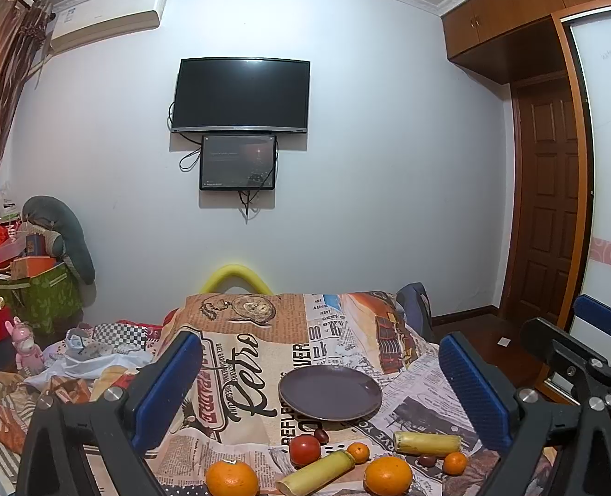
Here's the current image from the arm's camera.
### Between point 374,465 and point 460,206, which is nearer the lens?
Point 374,465.

### When you look at this picture and think about how far things are from the camera, which would you say is nearer, point 109,347 or point 349,136?
Point 109,347.

### Checking: how far is point 269,211 from point 296,73? No need to be exact.
0.8 m.

### Where along the depth axis is point 269,211, counting from the camera? No need to be exact.
1.5 m.

